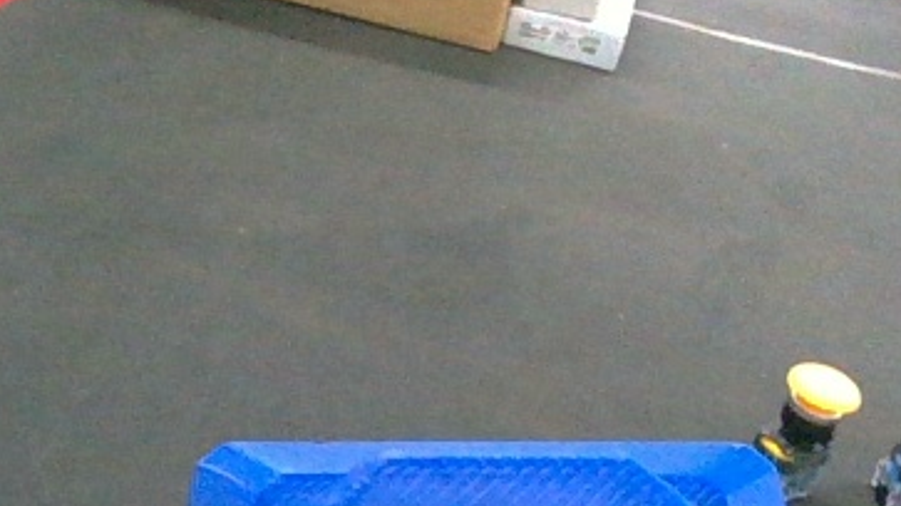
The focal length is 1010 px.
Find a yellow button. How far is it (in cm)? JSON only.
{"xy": [827, 395], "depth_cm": 53.3}
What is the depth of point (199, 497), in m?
0.076
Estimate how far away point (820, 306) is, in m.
0.802
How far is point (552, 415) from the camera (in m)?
0.611
